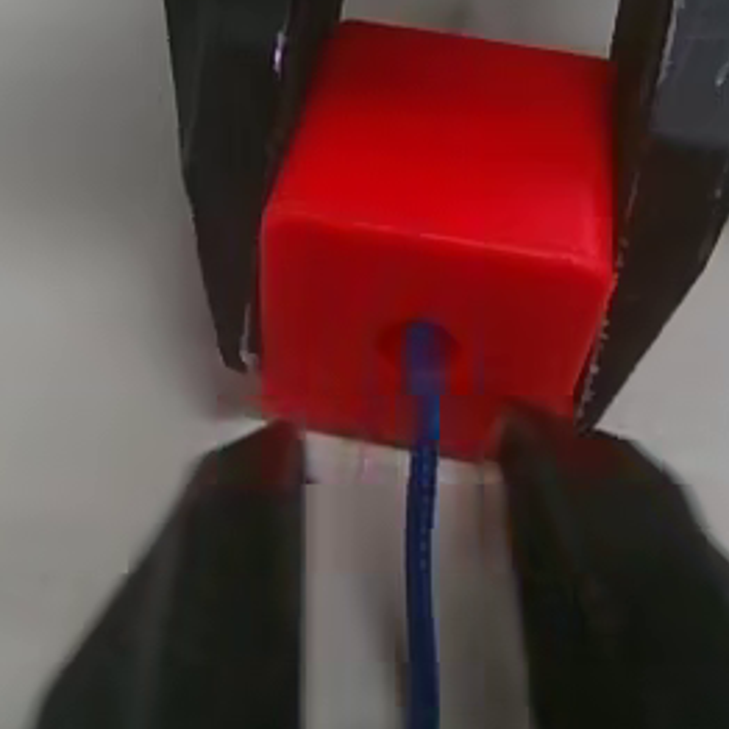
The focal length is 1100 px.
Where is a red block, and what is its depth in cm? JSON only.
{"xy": [438, 196], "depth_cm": 9.3}
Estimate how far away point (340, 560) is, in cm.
10.3
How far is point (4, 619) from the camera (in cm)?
9.8
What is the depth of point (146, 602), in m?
0.07
